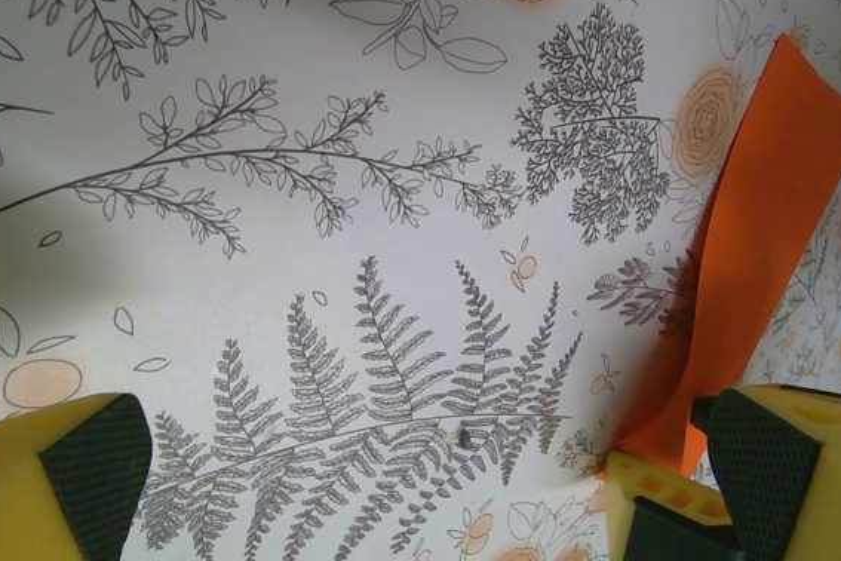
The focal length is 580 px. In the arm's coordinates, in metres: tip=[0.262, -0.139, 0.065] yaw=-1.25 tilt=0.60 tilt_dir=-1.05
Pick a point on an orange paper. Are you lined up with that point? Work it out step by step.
Orange paper: at (801, 131)
Going straight down, the gripper lands at: (298, 292)
Gap right in the picture ≈ 0.225 m
Gap up in the picture ≈ 0.008 m
Picture right, in the arm's axes = (cos(yaw), sin(yaw)) = (cos(-1.25), sin(-1.25)) = (0.315, -0.949)
Picture up, in the arm's axes = (-sin(yaw), cos(yaw)) = (0.949, 0.315)
Move = gap right × picture right + gap up × picture up = 0.225 × (0.315, -0.949) + 0.008 × (0.949, 0.315) = (0.078, -0.211) m
Target = tip + move = (0.262, -0.139) + (0.078, -0.211) = (0.340, -0.350) m
Distance to move = √(0.078² + (-0.211)²) = 0.225 m
Lined up (within 0.02 m)? 0.225 ≥ 0.02, so no
